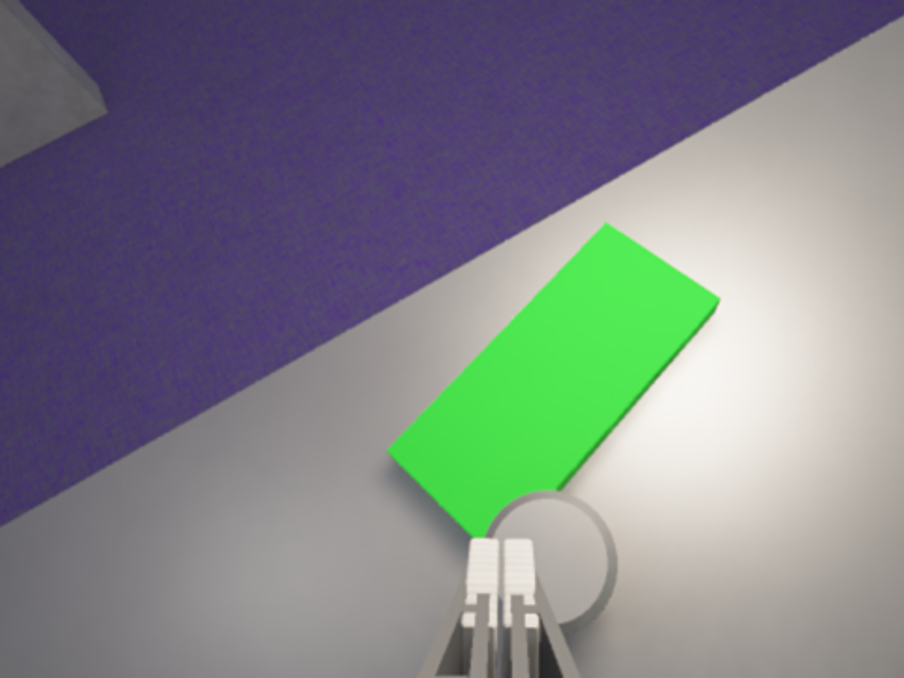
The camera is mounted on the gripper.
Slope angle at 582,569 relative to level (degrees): 0 deg
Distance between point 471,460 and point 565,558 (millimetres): 140 millimeters
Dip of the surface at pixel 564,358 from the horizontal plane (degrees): 0 deg
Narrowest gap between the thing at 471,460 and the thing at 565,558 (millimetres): 5 millimeters
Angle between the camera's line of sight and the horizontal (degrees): 64 deg
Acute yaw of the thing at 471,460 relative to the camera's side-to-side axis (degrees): 45 deg
